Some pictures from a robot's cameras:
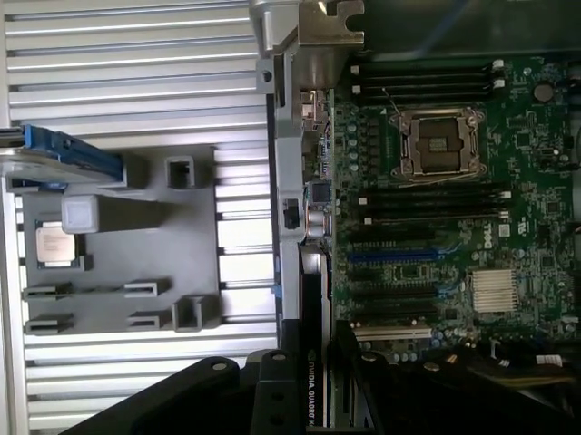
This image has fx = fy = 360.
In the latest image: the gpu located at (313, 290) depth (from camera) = 155 millimeters.
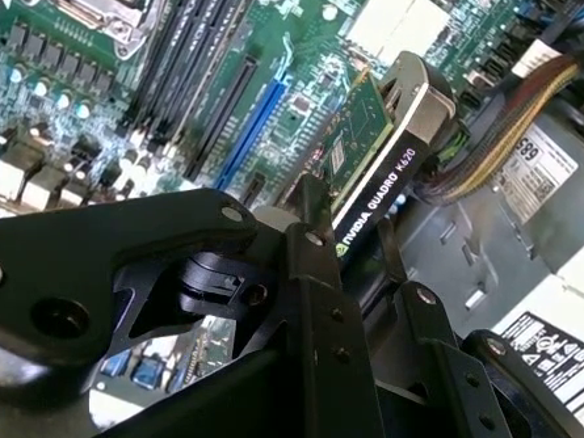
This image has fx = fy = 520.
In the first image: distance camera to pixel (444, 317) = 382 millimeters.
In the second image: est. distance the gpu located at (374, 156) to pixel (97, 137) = 261 millimeters.
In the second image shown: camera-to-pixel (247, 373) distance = 79 millimeters.
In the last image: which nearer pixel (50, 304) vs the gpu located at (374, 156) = Pixel (50, 304).
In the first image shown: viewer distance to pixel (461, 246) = 381 millimeters.
